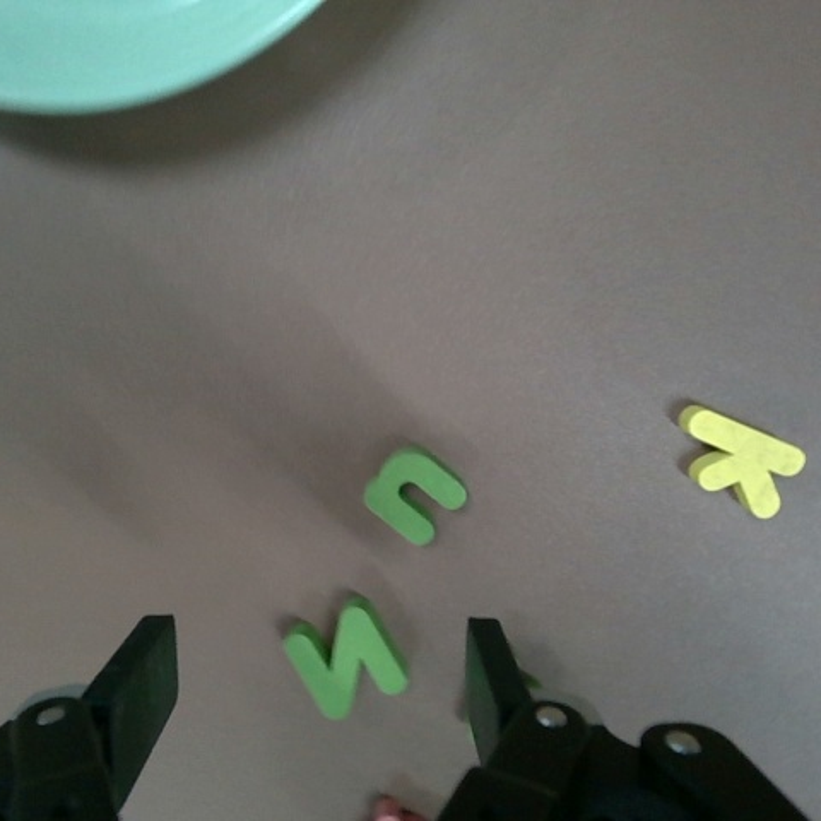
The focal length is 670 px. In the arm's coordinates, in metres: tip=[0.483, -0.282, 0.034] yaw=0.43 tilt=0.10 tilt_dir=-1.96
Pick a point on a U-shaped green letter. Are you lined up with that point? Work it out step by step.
U-shaped green letter: pixel (401, 467)
Where the gripper would land: (339, 592)
Offset right in the picture ≈ 0.020 m
Offset up in the picture ≈ 0.041 m
Picture right, in the arm's axes = (cos(yaw), sin(yaw)) = (cos(0.43), sin(0.43)) = (0.909, 0.417)
Picture up, in the arm's axes = (-sin(yaw), cos(yaw)) = (-0.417, 0.909)
Move = offset right × picture right + offset up × picture up = 0.020 × (0.909, 0.417) + 0.041 × (-0.417, 0.909) = (0.001, 0.046) m
Goal = tip + move = (0.483, -0.282) + (0.001, 0.046) = (0.484, -0.236) m
Distance to move = √(0.001² + 0.046²) = 0.046 m
Lined up (within 0.02 m)? 0.046 ≥ 0.02, so no
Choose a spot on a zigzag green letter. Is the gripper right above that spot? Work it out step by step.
Zigzag green letter: pixel (344, 652)
Where the gripper would land: (339, 592)
Offset right in the picture ≈ 0.002 m
Offset up in the picture ≈ -0.018 m
Picture right, in the arm's axes = (cos(yaw), sin(yaw)) = (cos(0.43), sin(0.43)) = (0.909, 0.417)
Picture up, in the arm's axes = (-sin(yaw), cos(yaw)) = (-0.417, 0.909)
Move = offset right × picture right + offset up × picture up = 0.002 × (0.909, 0.417) + (-0.018) × (-0.417, 0.909) = (0.009, -0.016) m
Goal = tip + move = (0.483, -0.282) + (0.009, -0.016) = (0.492, -0.298) m
Distance to move = √(0.009² + (-0.016)²) = 0.018 m
Lined up (within 0.02 m)? 0.018 < 0.02, so yes
